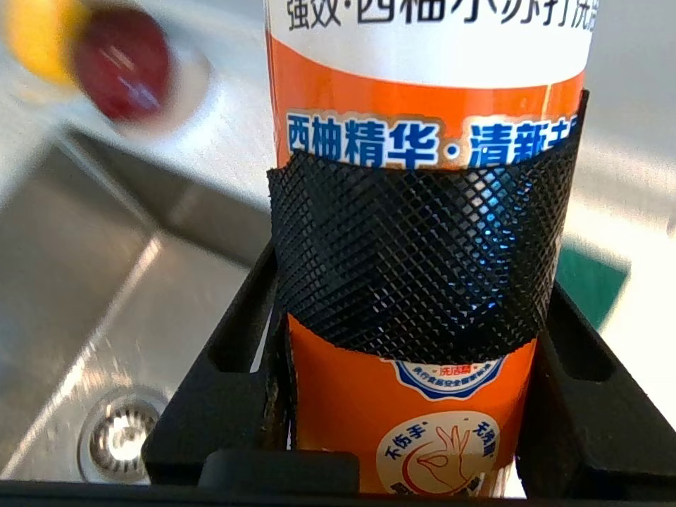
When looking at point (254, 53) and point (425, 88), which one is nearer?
point (425, 88)

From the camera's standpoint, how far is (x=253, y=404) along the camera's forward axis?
7.9 centimetres

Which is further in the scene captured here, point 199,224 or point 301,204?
point 199,224

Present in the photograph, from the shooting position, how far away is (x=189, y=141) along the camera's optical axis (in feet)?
1.278

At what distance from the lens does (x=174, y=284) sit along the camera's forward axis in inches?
23.06

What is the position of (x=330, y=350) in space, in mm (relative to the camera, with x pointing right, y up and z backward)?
(-1, -18, -84)

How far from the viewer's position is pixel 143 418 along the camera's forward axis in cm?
53.3

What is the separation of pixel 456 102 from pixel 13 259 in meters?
0.480

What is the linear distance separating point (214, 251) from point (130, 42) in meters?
0.283

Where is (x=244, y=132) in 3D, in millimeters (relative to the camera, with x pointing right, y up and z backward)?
(-79, 102, -387)

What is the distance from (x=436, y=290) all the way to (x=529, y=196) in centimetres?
2.1

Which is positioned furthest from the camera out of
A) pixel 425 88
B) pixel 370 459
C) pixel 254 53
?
pixel 254 53

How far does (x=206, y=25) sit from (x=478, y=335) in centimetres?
38.0

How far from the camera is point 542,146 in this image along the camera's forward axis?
0.070 meters

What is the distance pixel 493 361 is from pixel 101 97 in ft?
1.216

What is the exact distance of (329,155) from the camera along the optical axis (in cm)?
7.3

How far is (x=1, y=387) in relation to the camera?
46.7 centimetres

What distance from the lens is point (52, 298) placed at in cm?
48.2

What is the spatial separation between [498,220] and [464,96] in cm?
1.9

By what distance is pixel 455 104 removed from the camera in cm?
6.5

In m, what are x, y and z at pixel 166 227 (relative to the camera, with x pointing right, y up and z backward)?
(-0.216, 0.032, -0.579)

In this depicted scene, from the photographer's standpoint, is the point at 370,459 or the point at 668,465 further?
the point at 370,459

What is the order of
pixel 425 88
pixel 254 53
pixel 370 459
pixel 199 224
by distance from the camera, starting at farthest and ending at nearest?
pixel 199 224 → pixel 254 53 → pixel 370 459 → pixel 425 88
